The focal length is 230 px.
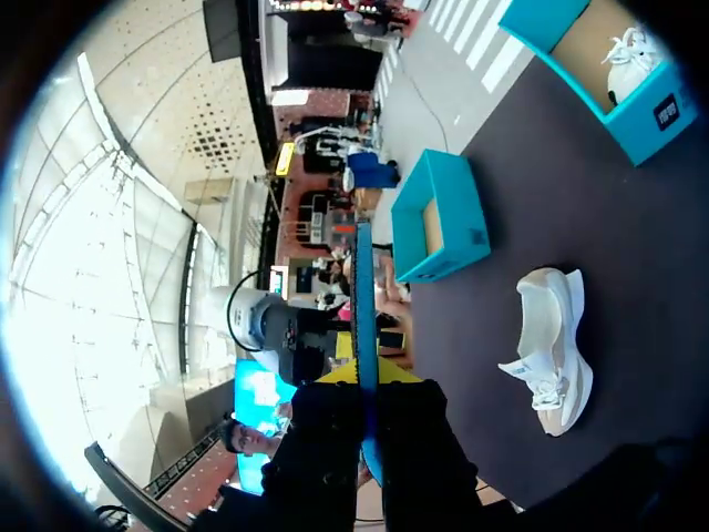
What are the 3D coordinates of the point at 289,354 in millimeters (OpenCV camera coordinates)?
(-99, 100, 264)

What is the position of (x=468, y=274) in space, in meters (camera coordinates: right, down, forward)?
(0.279, 0.004, 0.625)

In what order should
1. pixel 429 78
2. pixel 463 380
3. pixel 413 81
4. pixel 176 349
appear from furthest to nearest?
pixel 176 349
pixel 413 81
pixel 429 78
pixel 463 380

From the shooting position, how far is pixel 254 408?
1264 millimetres

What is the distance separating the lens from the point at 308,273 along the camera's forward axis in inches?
272.85

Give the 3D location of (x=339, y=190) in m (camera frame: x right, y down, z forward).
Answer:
(-0.926, -2.511, 6.744)

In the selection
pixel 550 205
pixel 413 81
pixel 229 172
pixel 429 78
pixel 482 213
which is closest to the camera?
pixel 550 205

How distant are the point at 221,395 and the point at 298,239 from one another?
521.8cm

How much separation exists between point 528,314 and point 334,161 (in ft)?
22.793

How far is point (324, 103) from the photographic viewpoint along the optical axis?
528.8 cm

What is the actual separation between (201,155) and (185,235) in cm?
250.7

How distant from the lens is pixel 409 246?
876mm

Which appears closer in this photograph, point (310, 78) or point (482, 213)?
point (482, 213)

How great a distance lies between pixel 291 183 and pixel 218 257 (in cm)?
325.0

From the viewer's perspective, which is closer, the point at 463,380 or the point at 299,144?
the point at 463,380

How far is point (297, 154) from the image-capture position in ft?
19.833

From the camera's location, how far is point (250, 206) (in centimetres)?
634.5

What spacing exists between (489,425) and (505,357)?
0.658 ft

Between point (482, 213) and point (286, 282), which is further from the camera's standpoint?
point (286, 282)

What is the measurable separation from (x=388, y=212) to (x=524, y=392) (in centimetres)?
404.9

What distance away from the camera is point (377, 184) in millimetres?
3597

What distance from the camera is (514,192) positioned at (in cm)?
42.2

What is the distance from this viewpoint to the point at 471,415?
21.25 inches
